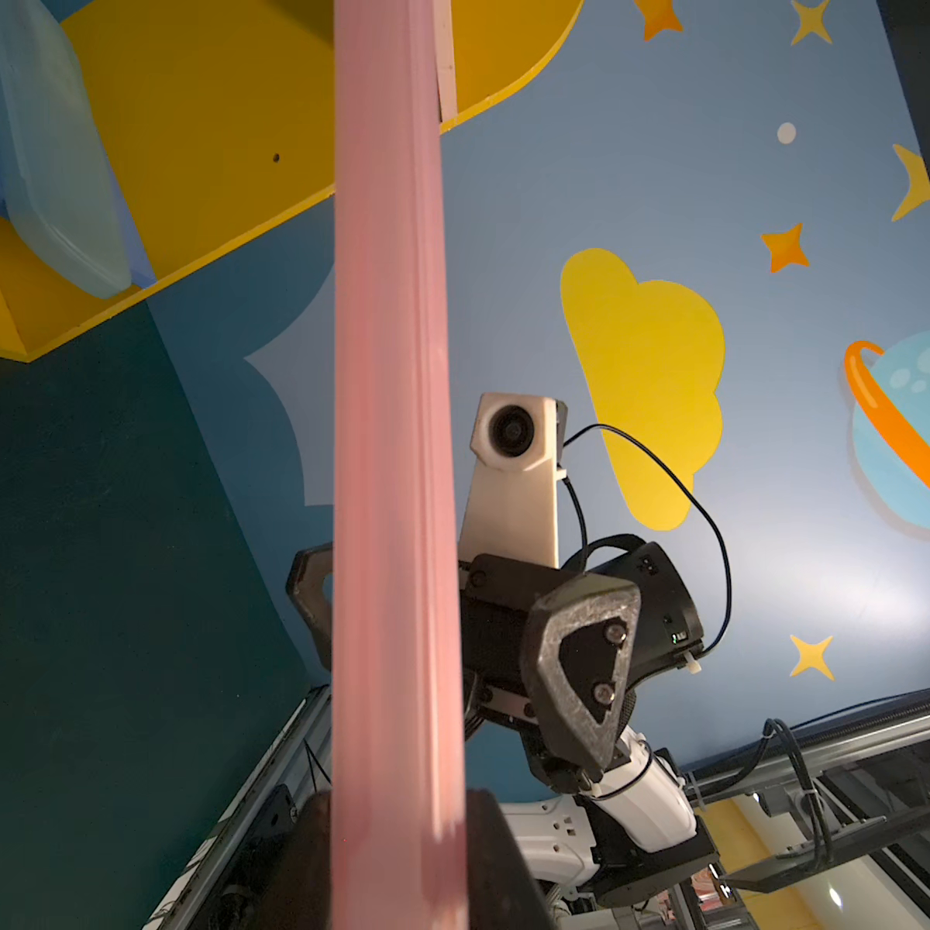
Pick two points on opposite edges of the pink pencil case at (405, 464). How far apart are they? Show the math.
Real size ≈ 1.9 cm
Opposite edges: (334, 465), (451, 464)
Size in pixels = √((451 − 334)² + (465 − 464)²) = 117 px
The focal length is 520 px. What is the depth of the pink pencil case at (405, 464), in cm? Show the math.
Distance = focal length × real size ÷ size in pixels = 520 × 1.9 ÷ 117 = 8.4 cm
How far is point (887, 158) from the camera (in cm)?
62.4
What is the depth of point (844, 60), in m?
0.616
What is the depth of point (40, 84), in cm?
32.6
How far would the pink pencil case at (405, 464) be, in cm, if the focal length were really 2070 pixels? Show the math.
Distance = focal length × real size ÷ size in pixels = 2070 × 1.9 ÷ 117 = 33.6 cm
